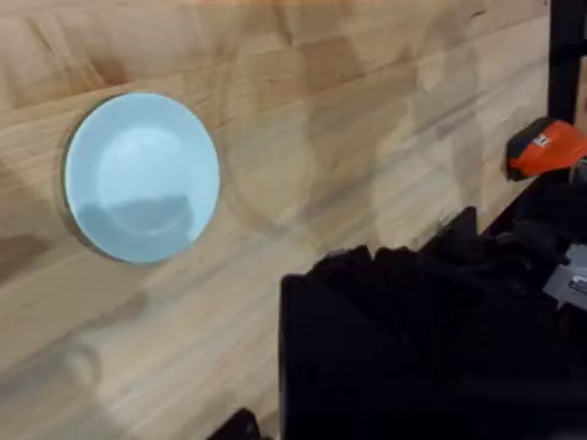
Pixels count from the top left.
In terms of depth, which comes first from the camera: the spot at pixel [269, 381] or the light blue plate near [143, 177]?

light blue plate near [143, 177]

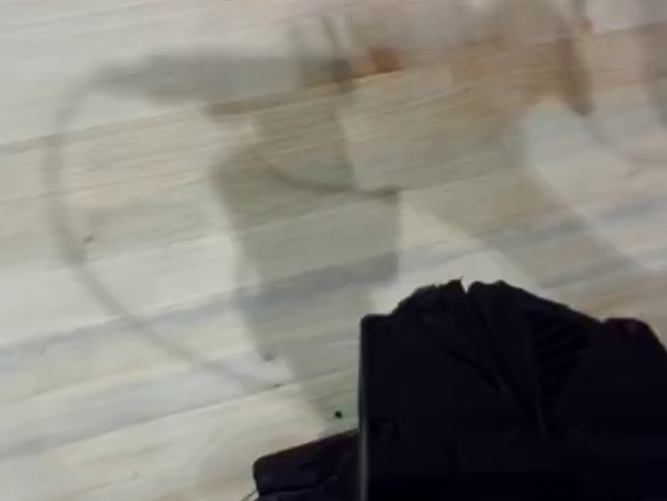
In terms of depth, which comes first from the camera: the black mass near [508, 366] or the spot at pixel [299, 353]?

black mass near [508, 366]

